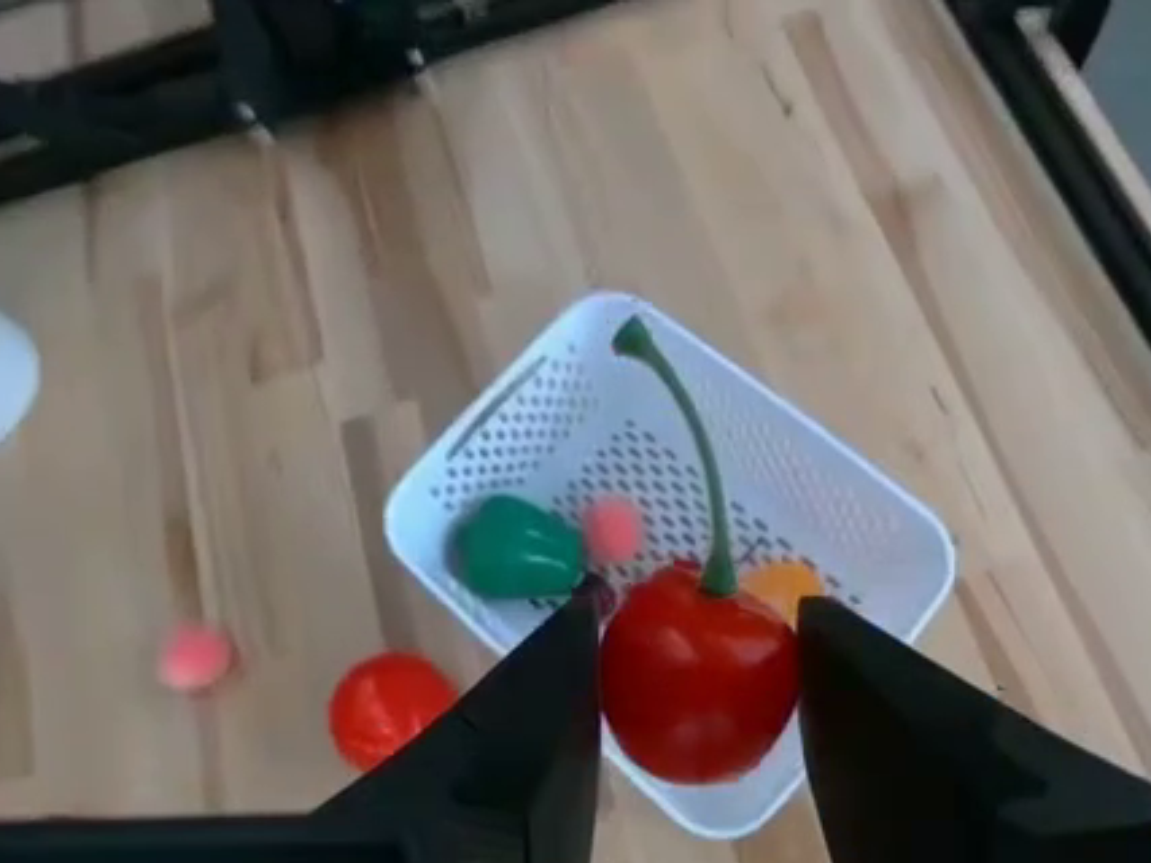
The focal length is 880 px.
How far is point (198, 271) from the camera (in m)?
0.52
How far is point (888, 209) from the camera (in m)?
0.48
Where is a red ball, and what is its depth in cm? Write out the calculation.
Location: (397, 691)
Edge pixels: (335, 743), (430, 663)
Span in the image = sqrt((430 - 335)^2 + (743 - 663)^2) = 124 px
Actual span ≈ 5.2 cm
Distance from the camera = focal length * actual span / span in the image = 880 * 5.2 / 124 = 36.9 cm
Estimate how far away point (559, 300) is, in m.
0.48
